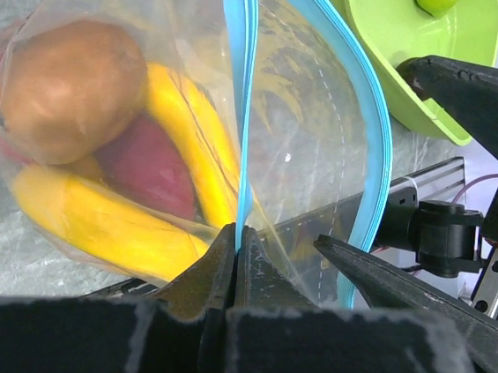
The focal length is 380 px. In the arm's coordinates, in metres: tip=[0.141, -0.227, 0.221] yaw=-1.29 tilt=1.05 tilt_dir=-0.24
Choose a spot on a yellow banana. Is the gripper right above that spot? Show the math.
Yellow banana: pixel (76, 209)
Going straight down, the gripper lands at: (134, 212)
Error right in the image ≈ -0.030 m
Error up in the image ≈ 0.002 m
Image right, in the arm's axes = (cos(yaw), sin(yaw)) = (cos(-1.29), sin(-1.29)) = (0.277, -0.961)
Image up, in the arm's axes = (-sin(yaw), cos(yaw)) = (0.961, 0.277)
Move = error right × image right + error up × image up = -0.030 × (0.277, -0.961) + 0.002 × (0.961, 0.277) = (-0.006, 0.029) m
Target = tip + move = (0.141, -0.227) + (-0.006, 0.029) = (0.135, -0.198) m
Distance to move = √((-0.006)² + 0.029²) = 0.030 m
Lined up (within 0.02 m)? 0.030 ≥ 0.02, so no
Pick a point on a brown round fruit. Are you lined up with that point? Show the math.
Brown round fruit: pixel (70, 87)
Going straight down, the gripper lands at: (134, 212)
Error right in the image ≈ -0.037 m
Error up in the image ≈ 0.067 m
Image right, in the arm's axes = (cos(yaw), sin(yaw)) = (cos(-1.29), sin(-1.29)) = (0.277, -0.961)
Image up, in the arm's axes = (-sin(yaw), cos(yaw)) = (0.961, 0.277)
Move = error right × image right + error up × image up = -0.037 × (0.277, -0.961) + 0.067 × (0.961, 0.277) = (0.054, 0.054) m
Target = tip + move = (0.141, -0.227) + (0.054, 0.054) = (0.195, -0.173) m
Distance to move = √(0.054² + 0.054²) = 0.076 m
Lined up (within 0.02 m)? 0.076 ≥ 0.02, so no
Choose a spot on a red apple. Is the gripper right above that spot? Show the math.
Red apple: pixel (141, 160)
Going straight down, the gripper lands at: (134, 212)
Error right in the image ≈ 0.009 m
Error up in the image ≈ 0.031 m
Image right, in the arm's axes = (cos(yaw), sin(yaw)) = (cos(-1.29), sin(-1.29)) = (0.277, -0.961)
Image up, in the arm's axes = (-sin(yaw), cos(yaw)) = (0.961, 0.277)
Move = error right × image right + error up × image up = 0.009 × (0.277, -0.961) + 0.031 × (0.961, 0.277) = (0.032, 0.000) m
Target = tip + move = (0.141, -0.227) + (0.032, 0.000) = (0.173, -0.227) m
Distance to move = √(0.032² + 0.000²) = 0.032 m
Lined up (within 0.02 m)? 0.032 ≥ 0.02, so no
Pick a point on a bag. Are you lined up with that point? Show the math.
Bag: pixel (174, 105)
Going straight down, the gripper lands at: (134, 212)
Error right in the image ≈ 0.028 m
Error up in the image ≈ 0.067 m
Image right, in the arm's axes = (cos(yaw), sin(yaw)) = (cos(-1.29), sin(-1.29)) = (0.277, -0.961)
Image up, in the arm's axes = (-sin(yaw), cos(yaw)) = (0.961, 0.277)
Move = error right × image right + error up × image up = 0.028 × (0.277, -0.961) + 0.067 × (0.961, 0.277) = (0.072, -0.008) m
Target = tip + move = (0.141, -0.227) + (0.072, -0.008) = (0.213, -0.235) m
Distance to move = √(0.072² + (-0.008)²) = 0.072 m
Lined up (within 0.02 m)? 0.072 ≥ 0.02, so no
